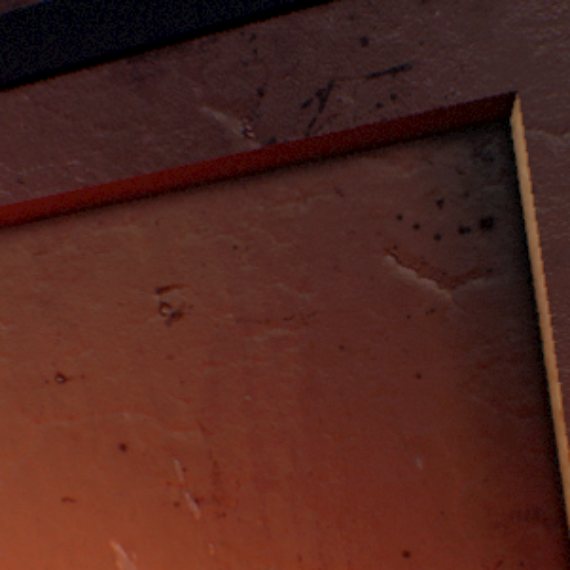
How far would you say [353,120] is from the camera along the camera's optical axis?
1.31 metres

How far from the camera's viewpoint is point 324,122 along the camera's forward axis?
133 cm

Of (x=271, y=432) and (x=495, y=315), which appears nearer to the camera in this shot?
(x=495, y=315)

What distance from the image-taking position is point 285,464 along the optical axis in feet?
5.59

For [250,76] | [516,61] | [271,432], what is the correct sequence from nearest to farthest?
[516,61] < [250,76] < [271,432]

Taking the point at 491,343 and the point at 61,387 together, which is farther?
the point at 61,387

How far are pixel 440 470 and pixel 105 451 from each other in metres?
1.01

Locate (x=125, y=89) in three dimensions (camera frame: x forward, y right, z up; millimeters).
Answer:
(1474, -357, 443)

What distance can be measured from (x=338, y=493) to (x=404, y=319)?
0.53m

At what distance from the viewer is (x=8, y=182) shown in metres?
1.59

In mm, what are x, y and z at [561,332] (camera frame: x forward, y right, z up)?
(1198, 575, -100)

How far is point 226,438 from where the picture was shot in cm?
175

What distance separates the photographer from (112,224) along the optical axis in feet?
6.00

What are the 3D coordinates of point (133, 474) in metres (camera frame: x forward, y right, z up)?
(1.85, -0.45, -0.58)

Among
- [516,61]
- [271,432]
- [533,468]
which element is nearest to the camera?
[516,61]

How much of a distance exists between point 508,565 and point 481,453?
313mm

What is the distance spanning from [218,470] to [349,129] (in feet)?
3.41

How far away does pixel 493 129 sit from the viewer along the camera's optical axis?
149 centimetres

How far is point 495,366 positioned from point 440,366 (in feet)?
0.46

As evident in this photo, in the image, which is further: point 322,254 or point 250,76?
point 322,254

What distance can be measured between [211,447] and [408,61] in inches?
45.8

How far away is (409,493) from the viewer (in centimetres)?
160

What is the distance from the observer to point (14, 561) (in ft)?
6.59
